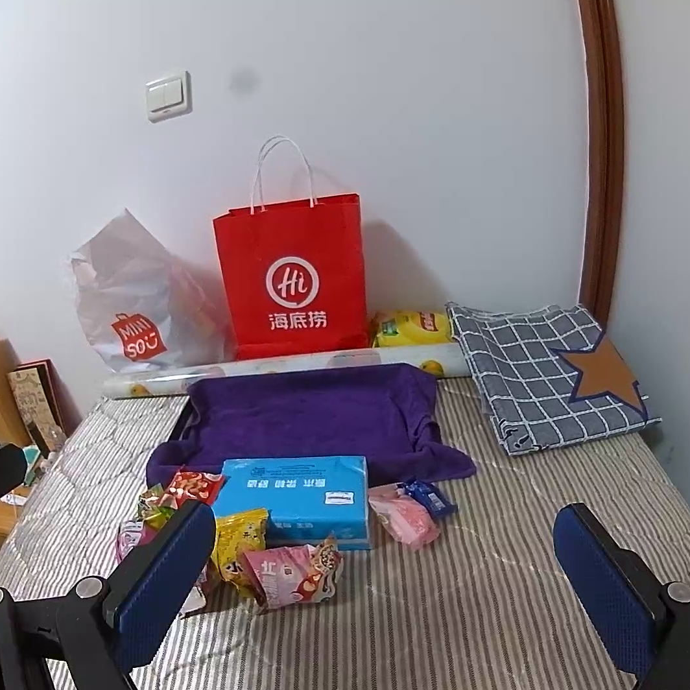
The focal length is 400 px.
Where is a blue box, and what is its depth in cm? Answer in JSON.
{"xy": [313, 499], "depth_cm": 35.6}
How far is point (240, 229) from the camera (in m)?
0.539
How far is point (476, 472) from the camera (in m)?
0.459
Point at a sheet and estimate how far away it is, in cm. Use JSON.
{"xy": [461, 649], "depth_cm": 27.9}
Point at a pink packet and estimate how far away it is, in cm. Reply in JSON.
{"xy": [403, 517], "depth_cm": 35.6}
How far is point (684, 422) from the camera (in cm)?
50.8
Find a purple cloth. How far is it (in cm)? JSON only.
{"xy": [375, 412], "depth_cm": 55.6}
